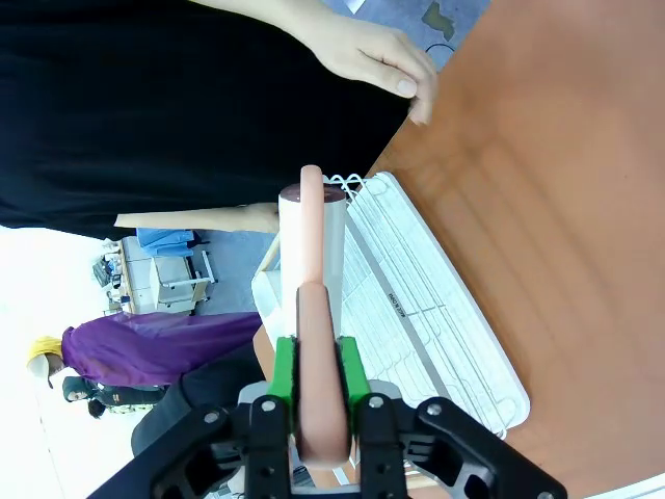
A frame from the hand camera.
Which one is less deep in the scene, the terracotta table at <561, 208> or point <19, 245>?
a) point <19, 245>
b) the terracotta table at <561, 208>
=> b
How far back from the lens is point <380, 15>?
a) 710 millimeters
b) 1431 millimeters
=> b
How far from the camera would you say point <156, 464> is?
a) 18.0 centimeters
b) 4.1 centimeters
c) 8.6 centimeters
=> c
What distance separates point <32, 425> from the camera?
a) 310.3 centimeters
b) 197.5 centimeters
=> a
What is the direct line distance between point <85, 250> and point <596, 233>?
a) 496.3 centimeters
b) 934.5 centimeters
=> a
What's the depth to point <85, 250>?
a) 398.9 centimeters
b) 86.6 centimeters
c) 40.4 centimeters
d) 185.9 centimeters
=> a
